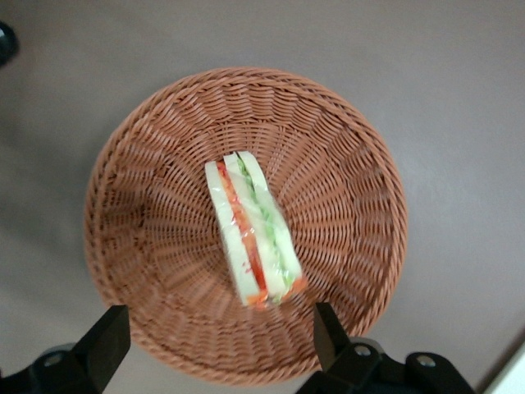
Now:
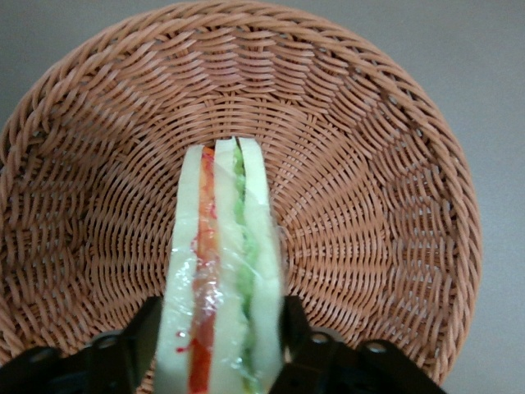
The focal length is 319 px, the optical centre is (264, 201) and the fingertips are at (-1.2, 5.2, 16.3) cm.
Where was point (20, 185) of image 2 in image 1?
[105, 210]
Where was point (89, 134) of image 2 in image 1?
[138, 168]
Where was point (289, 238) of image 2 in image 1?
[283, 212]
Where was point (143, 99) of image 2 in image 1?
[168, 139]
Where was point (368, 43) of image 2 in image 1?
[307, 80]
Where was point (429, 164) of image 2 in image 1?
[361, 146]
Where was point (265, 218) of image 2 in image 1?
[270, 198]
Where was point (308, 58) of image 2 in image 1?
[271, 94]
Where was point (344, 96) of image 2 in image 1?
[299, 112]
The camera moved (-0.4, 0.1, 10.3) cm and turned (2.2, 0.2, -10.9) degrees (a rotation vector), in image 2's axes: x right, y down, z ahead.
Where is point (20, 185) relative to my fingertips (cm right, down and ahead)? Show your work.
In image 1: (105, 210)
Lens distortion: small
Corrected for the turn = (105, 210) rotated by (-2.2, -0.2, 10.9) degrees = (104, 192)
Disparity in x = 104 − 20 = 84 px
Pixels from centre = 104 − 264 = -160 px
Depth = (focal length × move right − pixels from centre × move ahead) ÷ disparity = (319 × (-0.4) − (-160) × 10.3) ÷ 84 = (-127.6 − (-1648)) ÷ 84 = 1520.4 ÷ 84 = 18.1 cm
Right of the camera ≈ -14.0 cm
Down from the camera ≈ -0.9 cm
Offset = (right, down, depth) − fingertips = (-14.0, -0.9, 18.1) − (-1.2, 5.2, 16.3) = (-12.8, -6.1, 1.8) cm
Between the fingers? no
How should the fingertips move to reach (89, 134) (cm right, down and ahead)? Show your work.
In image 1: (138, 168)
Lens distortion: small
Corrected for the turn = (138, 168) rotated by (-2.2, -0.2, 10.9) degrees = (145, 157)
Disparity in x = 145 − 89 = 56 px
Pixels from centre = 145 − 264 = -119 px
Depth = (focal length × move right − pixels from centre × move ahead) ÷ disparity = (319 × (-0.4) − (-119) × 10.3) ÷ 56 = (-127.6 − (-1225.7)) ÷ 56 = 1098.1 ÷ 56 = 19.6 cm
Right of the camera = (x − centre x) × depth ÷ focal length = (89 − 264) × 19.6 ÷ 319 = -10.8 cm
Down from the camera = (y − centre y) × depth ÷ focal length = (134 − 201) × 19.6 ÷ 319 = -4.1 cm
Offset = (right, down, depth) − fingertips = (-10.8, -4.1, 19.6) − (-1.2, 5.2, 16.3) = (-9.6, -9.3, 3.3) cm
Between the fingers? no
